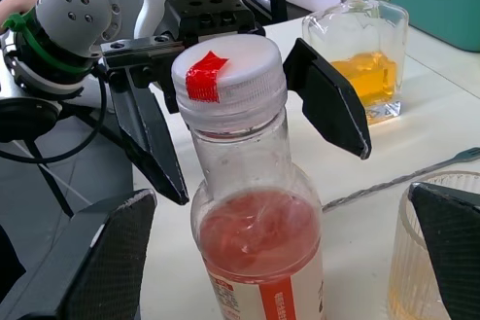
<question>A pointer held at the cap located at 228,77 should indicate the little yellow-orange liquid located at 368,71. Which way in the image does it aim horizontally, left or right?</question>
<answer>Right</answer>
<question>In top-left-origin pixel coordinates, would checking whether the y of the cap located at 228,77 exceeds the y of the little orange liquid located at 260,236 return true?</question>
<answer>No</answer>
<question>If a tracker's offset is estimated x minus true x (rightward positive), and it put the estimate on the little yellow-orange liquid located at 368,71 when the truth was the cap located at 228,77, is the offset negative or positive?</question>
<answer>Positive</answer>
